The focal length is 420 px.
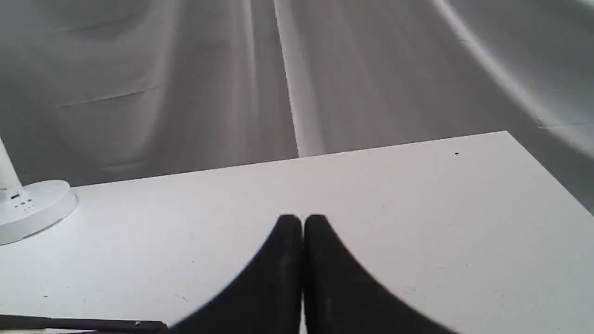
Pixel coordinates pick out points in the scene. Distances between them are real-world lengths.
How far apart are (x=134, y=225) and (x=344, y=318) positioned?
1.945 ft

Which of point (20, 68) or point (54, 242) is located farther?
point (20, 68)

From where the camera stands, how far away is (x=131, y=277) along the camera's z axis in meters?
0.487

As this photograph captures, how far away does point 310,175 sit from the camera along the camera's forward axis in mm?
647

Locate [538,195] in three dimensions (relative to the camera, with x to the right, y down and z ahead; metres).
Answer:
(0.278, 0.062, 0.499)

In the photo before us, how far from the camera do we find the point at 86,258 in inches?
21.36

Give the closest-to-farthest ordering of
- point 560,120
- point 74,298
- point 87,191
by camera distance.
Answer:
point 74,298 → point 87,191 → point 560,120

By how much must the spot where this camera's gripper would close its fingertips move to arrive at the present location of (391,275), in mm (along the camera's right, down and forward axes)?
(88, 99, 291)

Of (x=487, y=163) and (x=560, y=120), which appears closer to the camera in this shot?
(x=487, y=163)

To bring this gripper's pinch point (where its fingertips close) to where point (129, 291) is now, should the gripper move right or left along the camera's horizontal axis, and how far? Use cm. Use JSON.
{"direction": "left", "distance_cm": 18.9}

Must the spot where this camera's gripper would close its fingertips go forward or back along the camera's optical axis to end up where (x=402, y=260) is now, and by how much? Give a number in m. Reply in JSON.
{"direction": "forward", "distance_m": 0.307}

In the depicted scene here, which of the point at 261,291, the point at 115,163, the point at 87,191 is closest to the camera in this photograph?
the point at 261,291

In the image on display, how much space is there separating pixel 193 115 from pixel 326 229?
37.70 inches

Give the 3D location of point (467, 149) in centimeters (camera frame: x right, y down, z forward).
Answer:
(24.9, 1.0, 63.6)

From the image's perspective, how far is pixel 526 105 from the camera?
0.952 meters

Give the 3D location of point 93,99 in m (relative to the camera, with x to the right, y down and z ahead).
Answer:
(-0.501, -0.104, 1.021)

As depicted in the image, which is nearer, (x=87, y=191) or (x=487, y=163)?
(x=487, y=163)

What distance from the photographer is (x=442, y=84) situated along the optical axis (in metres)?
0.948

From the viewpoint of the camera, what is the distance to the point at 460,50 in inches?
36.22

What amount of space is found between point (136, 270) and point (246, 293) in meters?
0.480

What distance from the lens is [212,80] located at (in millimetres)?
982

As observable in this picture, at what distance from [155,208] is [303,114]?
1.490 feet

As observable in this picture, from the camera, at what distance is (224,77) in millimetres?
978

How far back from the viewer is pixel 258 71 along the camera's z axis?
967 millimetres

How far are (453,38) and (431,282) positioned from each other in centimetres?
65.6

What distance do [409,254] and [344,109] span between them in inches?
22.88

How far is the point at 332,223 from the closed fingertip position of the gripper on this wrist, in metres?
0.401
